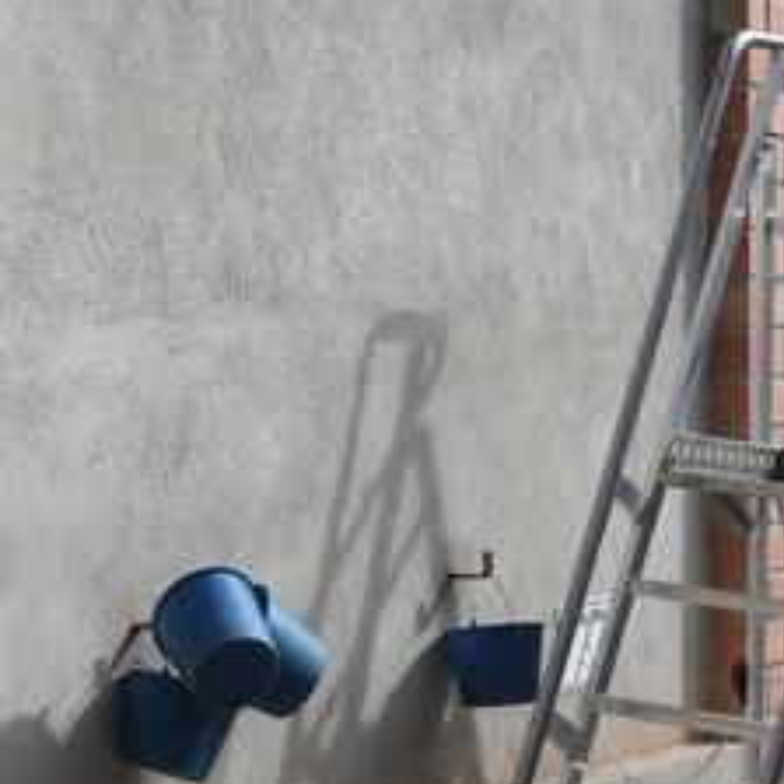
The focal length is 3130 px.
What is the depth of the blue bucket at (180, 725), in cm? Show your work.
Edges: (113, 701), (224, 745)
Real size ≈ 23.4 cm
Apparent size = √((224 - 113)² + (745 - 701)²) = 119 px
Distance from the camera = focal length × real size / apparent size = 3130 × 23.4 / 119 = 615.5 cm
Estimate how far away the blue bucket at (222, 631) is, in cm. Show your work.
Edges: (215, 566), (215, 710)
Real size ≈ 27.3 cm
Apparent size = 710 - 566 = 144 px
Distance from the camera = focal length × real size / apparent size = 3130 × 27.3 / 144 = 593.4 cm
